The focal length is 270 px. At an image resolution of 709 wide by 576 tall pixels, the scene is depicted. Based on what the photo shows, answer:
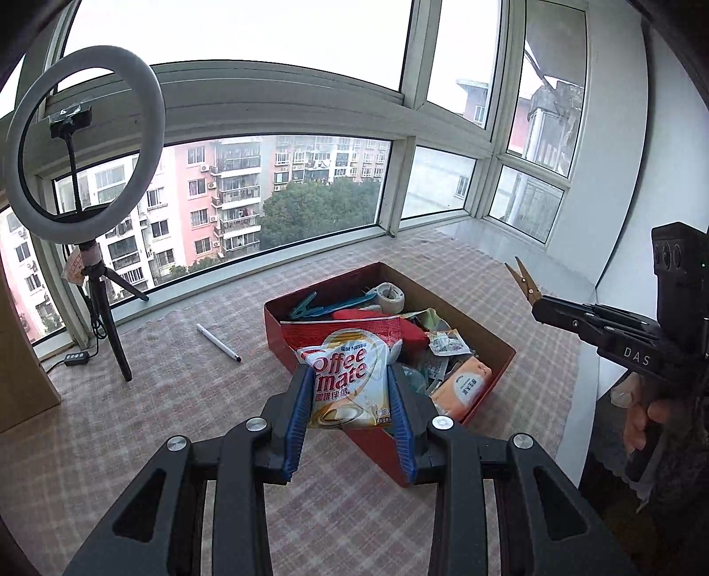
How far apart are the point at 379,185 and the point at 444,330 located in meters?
0.564

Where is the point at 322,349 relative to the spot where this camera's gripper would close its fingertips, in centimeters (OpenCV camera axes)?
(-1.3, -1.1, -0.1)

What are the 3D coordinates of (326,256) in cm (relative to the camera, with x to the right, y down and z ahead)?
(-6.2, -11.5, 69.9)

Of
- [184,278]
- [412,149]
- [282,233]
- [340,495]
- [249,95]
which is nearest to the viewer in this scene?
[340,495]

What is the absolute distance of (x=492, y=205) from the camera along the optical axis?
4.136ft

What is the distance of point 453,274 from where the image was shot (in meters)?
0.715

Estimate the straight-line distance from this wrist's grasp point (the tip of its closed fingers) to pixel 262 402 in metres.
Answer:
0.267

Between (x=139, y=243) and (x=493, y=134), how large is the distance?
1457mm

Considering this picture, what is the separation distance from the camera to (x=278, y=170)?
0.541 meters

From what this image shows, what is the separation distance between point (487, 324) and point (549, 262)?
767mm

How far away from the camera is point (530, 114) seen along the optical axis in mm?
890

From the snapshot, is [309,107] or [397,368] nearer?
[397,368]

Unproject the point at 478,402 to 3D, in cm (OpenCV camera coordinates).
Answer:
(16.1, 12.8, 29.9)

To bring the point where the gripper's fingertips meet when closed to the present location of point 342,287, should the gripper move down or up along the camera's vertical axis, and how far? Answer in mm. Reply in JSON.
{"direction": "up", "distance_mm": 59}

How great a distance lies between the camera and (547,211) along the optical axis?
1036 millimetres

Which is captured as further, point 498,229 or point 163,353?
point 498,229

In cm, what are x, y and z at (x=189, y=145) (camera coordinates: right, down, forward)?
(-29.3, -28.3, 37.3)

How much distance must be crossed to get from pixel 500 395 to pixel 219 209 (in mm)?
643

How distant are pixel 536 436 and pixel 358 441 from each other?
29.7cm

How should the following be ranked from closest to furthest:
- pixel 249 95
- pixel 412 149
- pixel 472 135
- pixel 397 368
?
pixel 397 368, pixel 249 95, pixel 412 149, pixel 472 135

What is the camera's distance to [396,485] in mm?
270

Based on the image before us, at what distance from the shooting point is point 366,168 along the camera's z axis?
0.712 meters

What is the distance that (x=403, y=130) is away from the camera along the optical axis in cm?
63.1

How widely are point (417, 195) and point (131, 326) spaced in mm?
979

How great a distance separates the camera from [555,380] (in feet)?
1.403

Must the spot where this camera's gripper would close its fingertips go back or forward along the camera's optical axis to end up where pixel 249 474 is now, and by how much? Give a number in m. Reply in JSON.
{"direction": "back", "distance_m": 0.074}

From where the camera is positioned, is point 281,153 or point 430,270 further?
point 430,270
